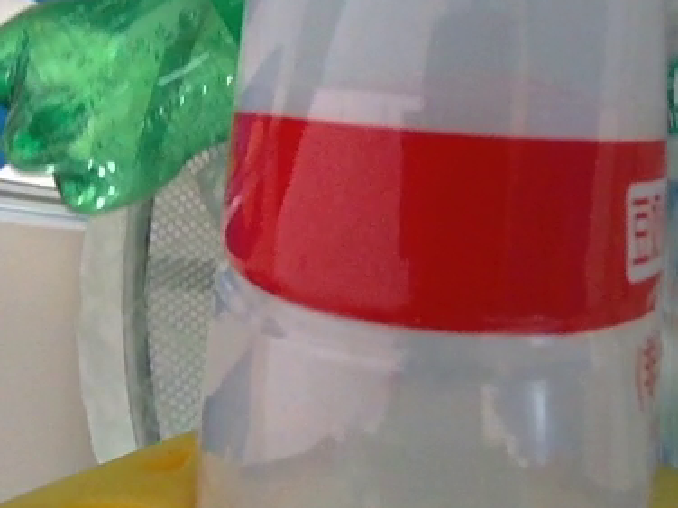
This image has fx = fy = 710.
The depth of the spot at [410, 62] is 2.1 inches.
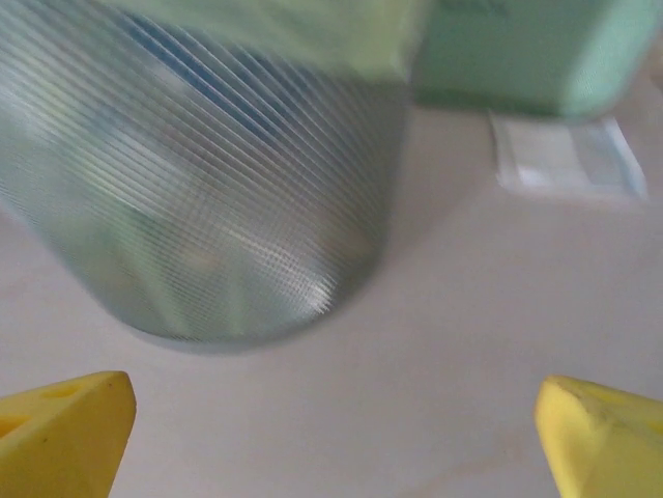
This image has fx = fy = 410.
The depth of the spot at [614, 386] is 8.0 inches.
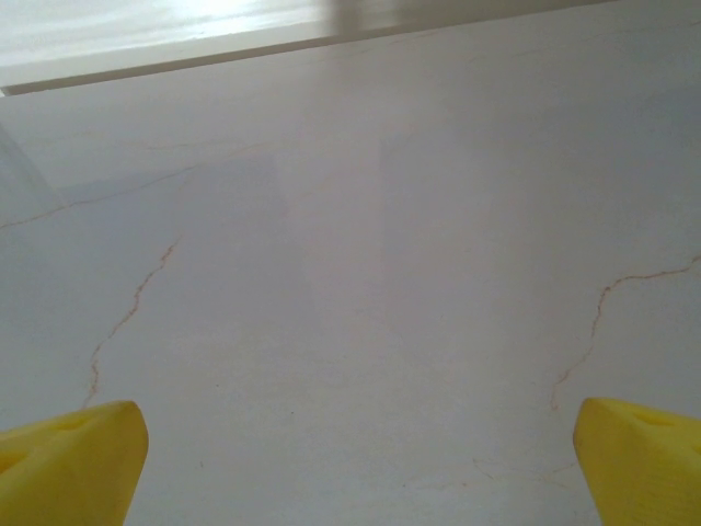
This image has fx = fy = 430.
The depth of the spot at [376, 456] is 5.8 inches.
